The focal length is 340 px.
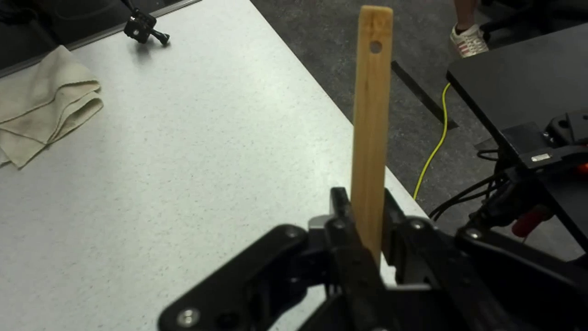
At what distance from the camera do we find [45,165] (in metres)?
0.422

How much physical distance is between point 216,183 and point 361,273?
0.971 ft

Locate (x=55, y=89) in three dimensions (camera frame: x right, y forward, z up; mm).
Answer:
(-334, 470, 106)

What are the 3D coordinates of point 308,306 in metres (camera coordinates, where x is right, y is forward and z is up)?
(0.012, 0.284, -0.118)

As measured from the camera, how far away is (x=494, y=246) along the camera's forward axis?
0.111 m

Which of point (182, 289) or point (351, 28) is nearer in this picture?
point (182, 289)

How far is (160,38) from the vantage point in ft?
1.706

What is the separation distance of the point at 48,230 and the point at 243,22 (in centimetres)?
39.2

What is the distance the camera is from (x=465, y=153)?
4.538ft

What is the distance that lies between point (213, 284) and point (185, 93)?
1.341 ft

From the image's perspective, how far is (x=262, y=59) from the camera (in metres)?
0.477

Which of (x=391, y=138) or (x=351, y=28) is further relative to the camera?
(x=351, y=28)

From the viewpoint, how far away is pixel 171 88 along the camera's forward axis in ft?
1.545

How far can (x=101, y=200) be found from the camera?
1.243 ft

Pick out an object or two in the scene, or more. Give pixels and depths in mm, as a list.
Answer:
- handle (371, 115): 142 mm

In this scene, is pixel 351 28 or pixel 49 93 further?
pixel 351 28

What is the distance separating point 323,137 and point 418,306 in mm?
303

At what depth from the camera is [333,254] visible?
10.3cm
